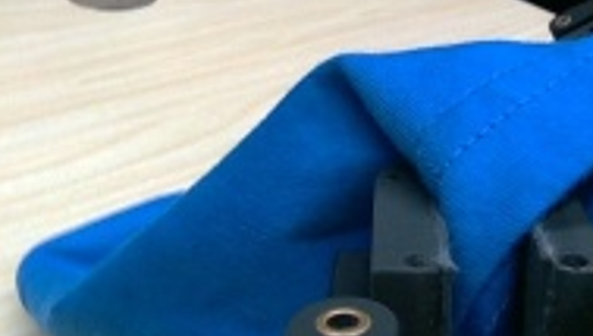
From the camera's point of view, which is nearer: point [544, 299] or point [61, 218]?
point [544, 299]
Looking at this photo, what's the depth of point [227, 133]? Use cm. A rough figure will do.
30 cm
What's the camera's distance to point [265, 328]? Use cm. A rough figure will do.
11 cm
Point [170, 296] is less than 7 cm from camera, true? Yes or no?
no
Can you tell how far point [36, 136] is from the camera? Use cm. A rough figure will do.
29 cm
